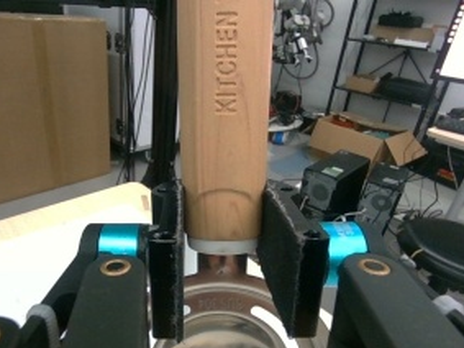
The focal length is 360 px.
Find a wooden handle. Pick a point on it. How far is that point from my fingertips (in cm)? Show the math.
Where the fingertips would meet: at (213, 217), depth: about 11.2 cm
Wooden handle: at (223, 105), depth: about 9.1 cm
Ahead = object depth - fingertip depth = 9.1 - 11.2 = -2.1 cm
Right of the fingertips: about 0.1 cm
Down from the fingertips: about -3.0 cm
Distance = sqrt(ahead^2 + right^2 + down^2) = sqrt((-2.1)^2 + 0.1^2 + (-3.0)^2) = 3.7 cm
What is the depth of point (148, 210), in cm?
70.7
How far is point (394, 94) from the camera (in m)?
2.465
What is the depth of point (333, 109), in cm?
297.0
